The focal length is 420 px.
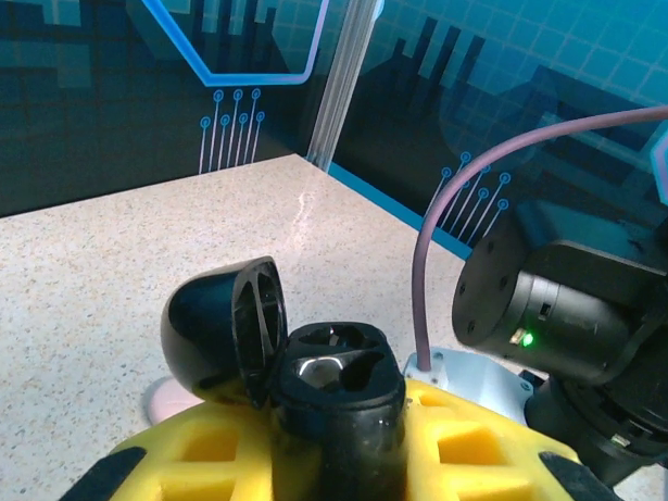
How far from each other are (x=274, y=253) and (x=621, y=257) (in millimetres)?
445

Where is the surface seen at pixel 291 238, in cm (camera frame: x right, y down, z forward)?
(-6.0, -1.7, 60.0)

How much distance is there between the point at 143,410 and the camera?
344 millimetres

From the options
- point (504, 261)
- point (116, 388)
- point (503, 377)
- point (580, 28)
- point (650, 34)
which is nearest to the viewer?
point (504, 261)

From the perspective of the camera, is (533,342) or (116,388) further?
(116,388)

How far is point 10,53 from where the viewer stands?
402mm

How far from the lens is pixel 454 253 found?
2.347ft

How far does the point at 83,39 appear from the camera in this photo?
44.2 centimetres

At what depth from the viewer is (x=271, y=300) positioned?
8.6cm

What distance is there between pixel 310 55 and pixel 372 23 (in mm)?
123

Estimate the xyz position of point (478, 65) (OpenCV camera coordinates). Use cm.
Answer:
(22.3, -28.5, 64.8)

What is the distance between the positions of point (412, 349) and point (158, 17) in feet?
1.596

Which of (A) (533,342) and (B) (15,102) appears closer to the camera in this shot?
(A) (533,342)

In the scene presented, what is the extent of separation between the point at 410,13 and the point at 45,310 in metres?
0.663

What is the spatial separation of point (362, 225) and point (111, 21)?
0.424 meters

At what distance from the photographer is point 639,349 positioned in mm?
181

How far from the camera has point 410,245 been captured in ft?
2.229

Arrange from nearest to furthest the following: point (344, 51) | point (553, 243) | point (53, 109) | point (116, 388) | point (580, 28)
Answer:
point (553, 243) < point (116, 388) < point (53, 109) < point (580, 28) < point (344, 51)

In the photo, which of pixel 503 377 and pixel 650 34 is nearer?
pixel 503 377

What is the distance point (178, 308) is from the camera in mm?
62

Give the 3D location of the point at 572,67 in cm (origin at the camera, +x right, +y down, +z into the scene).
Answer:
(32.8, -25.1, 57.3)

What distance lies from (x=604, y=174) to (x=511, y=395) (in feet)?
1.559

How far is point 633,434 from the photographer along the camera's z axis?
0.194 m
